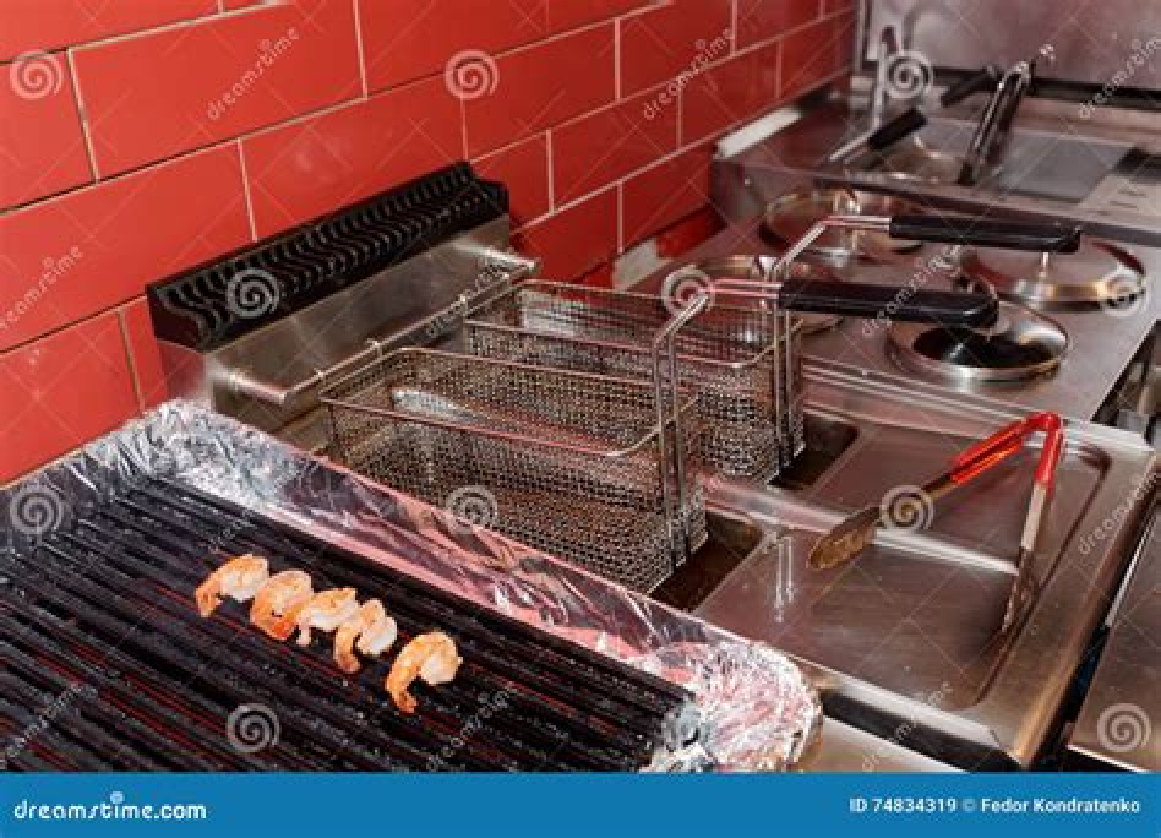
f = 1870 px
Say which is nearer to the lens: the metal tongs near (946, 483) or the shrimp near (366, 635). shrimp
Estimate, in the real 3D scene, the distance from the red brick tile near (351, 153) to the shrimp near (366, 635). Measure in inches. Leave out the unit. 17.4
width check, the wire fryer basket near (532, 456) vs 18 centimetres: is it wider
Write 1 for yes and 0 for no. 0
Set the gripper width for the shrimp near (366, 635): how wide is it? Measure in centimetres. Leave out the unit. 2.9
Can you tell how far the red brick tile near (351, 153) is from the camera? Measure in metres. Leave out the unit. 1.435
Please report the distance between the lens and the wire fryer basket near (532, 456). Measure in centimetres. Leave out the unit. 127.7
